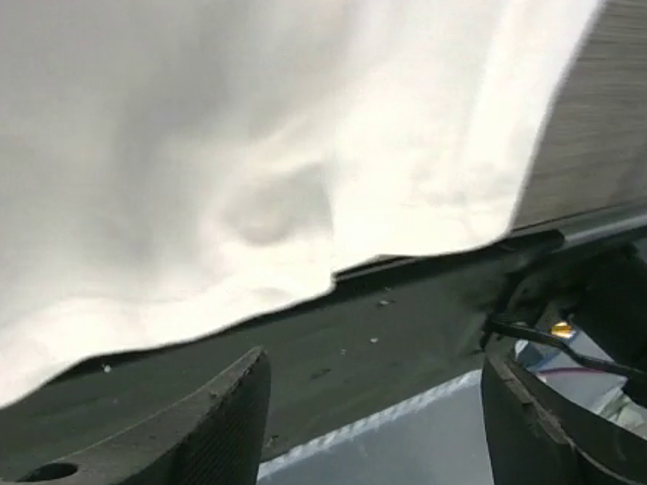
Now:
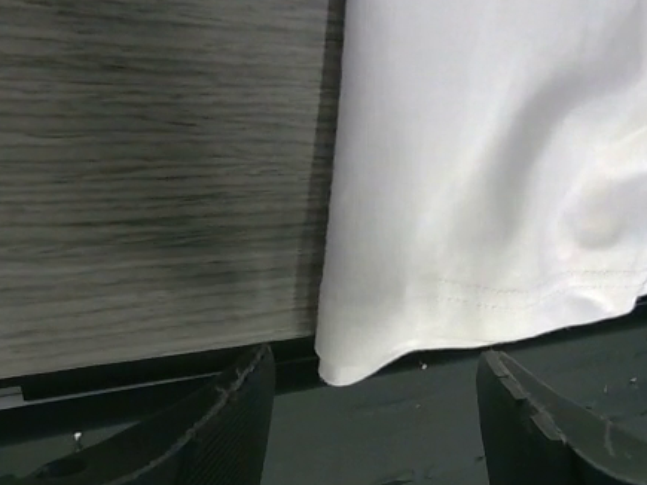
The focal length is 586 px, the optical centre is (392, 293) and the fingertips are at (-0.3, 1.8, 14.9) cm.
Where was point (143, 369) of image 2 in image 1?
out of view
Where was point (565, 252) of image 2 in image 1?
[232, 251]
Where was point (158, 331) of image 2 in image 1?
out of view
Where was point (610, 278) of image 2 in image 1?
[290, 268]
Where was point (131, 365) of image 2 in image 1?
out of view
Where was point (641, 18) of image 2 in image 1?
[215, 43]
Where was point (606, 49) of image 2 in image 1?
[189, 73]
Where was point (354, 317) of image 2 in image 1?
out of view
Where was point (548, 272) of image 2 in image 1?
[215, 272]
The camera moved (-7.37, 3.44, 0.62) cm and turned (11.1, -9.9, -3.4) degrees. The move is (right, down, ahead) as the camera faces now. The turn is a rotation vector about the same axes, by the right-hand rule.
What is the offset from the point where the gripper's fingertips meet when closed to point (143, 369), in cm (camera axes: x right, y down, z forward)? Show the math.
Same point in image 1: out of view, so can't triangulate
Depth ≈ 15.4 cm
Right of the camera = (x - centre x) · depth / focal length = (143 - 392) · 15.4 / 586 = -6.5 cm
Down from the camera = (y - centre y) · depth / focal length = (369 - 293) · 15.4 / 586 = 2.0 cm
From the fingertips = (right, down, depth) - fingertips = (-6.5, 2.0, 15.4) - (-0.3, 1.8, 14.9) = (-6.2, 0.2, 0.5) cm
Is that point where the fingertips would close? no
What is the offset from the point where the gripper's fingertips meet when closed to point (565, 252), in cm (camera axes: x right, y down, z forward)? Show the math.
Same point in image 1: (232, 251)
Lens distortion: small
Corrected for the turn = (232, 251) rotated by (-11.1, 9.9, 3.4) degrees = (336, 358)
Shift in x = 336 - 565 = -229 px
Pixels from centre = 336 - 392 = -56 px
Depth = (focal length · move right - pixels from centre · move ahead) / shift = (586 · (-7.37) - (-56) · 0.62) / (-229) = (-4318.82 - (-34.72)) / (-229) = -4284.1 / (-229) = 18.7 cm
Right of the camera = (x - centre x) · depth / focal length = (565 - 392) · 18.7 / 586 = 5.5 cm
Down from the camera = (y - centre y) · depth / focal length = (252 - 293) · 18.7 / 586 = -1.3 cm
From the fingertips = (right, down, depth) - fingertips = (5.5, -1.3, 18.7) - (-0.3, 1.8, 14.9) = (5.8, -3.1, 3.8) cm
Is that point where the fingertips would close? no
